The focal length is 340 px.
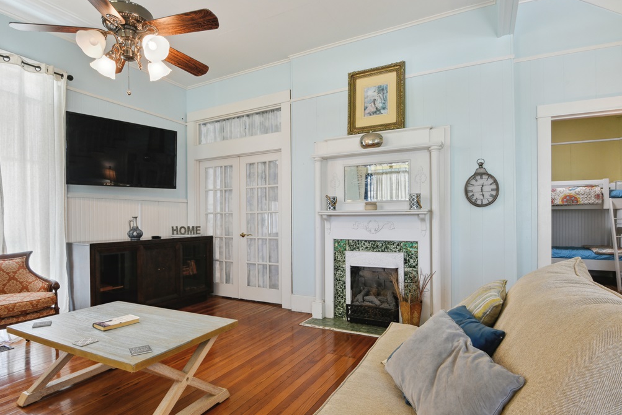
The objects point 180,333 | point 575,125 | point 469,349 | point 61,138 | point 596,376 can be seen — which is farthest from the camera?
point 575,125

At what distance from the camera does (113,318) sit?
218 cm

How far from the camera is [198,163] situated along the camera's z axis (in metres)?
5.23

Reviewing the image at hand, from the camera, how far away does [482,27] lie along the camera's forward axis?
3.52 metres

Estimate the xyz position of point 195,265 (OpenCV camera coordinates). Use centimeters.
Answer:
(-164, 82, 468)

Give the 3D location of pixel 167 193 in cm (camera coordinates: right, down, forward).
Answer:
(-211, -19, 489)

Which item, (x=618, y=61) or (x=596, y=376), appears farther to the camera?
(x=618, y=61)

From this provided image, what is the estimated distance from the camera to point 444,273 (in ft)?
11.6

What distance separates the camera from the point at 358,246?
389 centimetres

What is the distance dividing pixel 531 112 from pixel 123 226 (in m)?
4.76

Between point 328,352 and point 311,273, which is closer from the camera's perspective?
point 328,352

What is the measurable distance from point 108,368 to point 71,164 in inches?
92.0

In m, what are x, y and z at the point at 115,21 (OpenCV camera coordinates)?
(-1.20, -1.14, 2.07)

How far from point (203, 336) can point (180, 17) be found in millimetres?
1920

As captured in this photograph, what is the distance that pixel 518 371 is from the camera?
983mm

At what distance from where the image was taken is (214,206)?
202 inches

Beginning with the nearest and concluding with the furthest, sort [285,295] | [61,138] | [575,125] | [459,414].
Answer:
[459,414], [61,138], [285,295], [575,125]

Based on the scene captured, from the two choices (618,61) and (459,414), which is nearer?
(459,414)

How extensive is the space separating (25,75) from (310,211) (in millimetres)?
3303

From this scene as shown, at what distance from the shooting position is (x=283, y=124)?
175 inches

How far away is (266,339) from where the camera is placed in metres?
3.20

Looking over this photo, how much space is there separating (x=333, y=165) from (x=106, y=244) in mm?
2673

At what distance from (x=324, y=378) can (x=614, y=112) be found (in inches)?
135
